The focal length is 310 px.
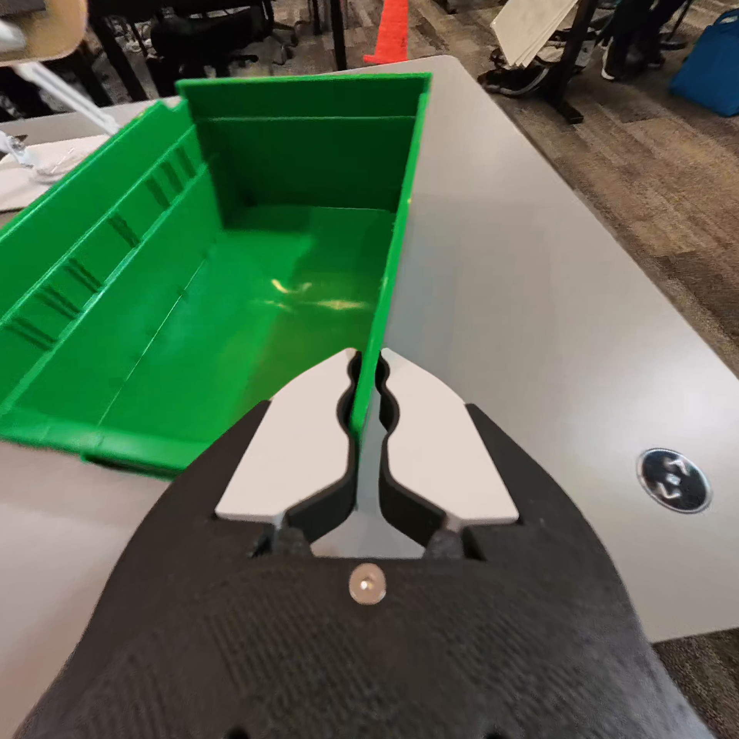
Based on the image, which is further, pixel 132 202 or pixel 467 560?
pixel 132 202

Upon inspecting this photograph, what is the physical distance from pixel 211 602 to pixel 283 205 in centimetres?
35.7

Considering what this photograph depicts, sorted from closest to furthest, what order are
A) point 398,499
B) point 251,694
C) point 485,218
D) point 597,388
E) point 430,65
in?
point 251,694 < point 398,499 < point 597,388 < point 485,218 < point 430,65

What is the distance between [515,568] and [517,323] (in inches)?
8.27

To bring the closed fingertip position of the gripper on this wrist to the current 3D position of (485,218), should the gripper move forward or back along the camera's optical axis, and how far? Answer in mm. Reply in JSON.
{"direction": "forward", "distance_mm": 155}

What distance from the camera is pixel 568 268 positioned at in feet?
0.851

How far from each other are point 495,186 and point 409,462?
35.1 centimetres

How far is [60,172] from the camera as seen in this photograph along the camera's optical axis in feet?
1.278

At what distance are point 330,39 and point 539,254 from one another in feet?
12.913

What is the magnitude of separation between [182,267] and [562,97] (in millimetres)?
2490

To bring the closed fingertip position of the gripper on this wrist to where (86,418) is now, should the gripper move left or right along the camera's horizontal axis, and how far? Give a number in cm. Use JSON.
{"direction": "left", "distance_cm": 18.8}

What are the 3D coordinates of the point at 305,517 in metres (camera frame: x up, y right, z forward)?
(-0.032, -0.014, 0.067)

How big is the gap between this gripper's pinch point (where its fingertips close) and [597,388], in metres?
0.162

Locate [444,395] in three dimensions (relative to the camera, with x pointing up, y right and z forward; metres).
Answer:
(-0.008, 0.024, 0.100)

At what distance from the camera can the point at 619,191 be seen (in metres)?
1.424

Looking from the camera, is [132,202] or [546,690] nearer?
[546,690]

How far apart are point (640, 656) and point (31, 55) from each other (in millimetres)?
505

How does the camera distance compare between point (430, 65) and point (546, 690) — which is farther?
point (430, 65)

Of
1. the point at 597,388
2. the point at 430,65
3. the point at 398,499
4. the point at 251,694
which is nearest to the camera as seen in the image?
the point at 251,694

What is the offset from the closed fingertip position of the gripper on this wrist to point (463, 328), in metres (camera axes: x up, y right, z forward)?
(0.025, 0.072, 0.091)

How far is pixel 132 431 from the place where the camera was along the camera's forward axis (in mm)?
210

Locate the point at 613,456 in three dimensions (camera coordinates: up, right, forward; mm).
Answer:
(-51, 142, 181)

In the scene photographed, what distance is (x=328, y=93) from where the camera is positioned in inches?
9.57

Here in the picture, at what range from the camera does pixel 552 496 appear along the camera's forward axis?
6.9 cm

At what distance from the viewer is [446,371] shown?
219mm

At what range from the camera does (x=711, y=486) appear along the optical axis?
0.169 meters

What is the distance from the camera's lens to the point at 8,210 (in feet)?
1.216
